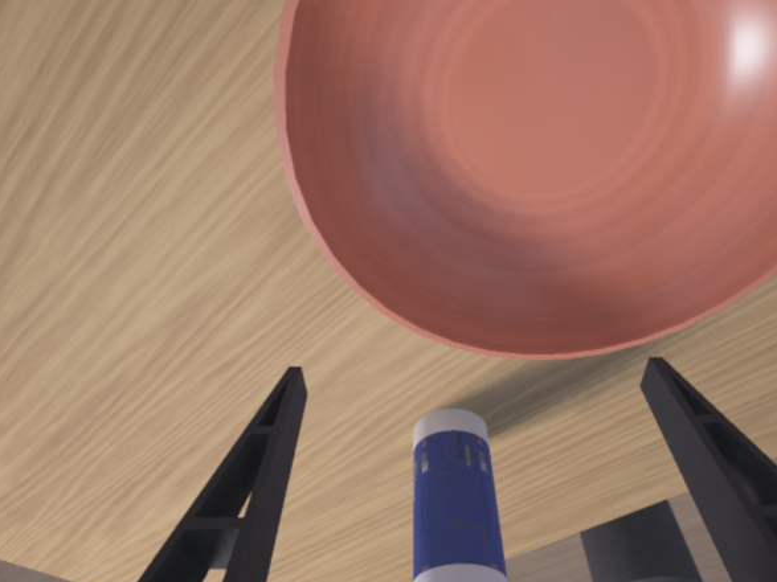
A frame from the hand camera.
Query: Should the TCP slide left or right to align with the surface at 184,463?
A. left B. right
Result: A. left
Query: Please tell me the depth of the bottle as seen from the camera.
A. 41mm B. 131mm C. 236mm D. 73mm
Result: C. 236mm
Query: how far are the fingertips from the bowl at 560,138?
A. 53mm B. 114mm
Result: B. 114mm
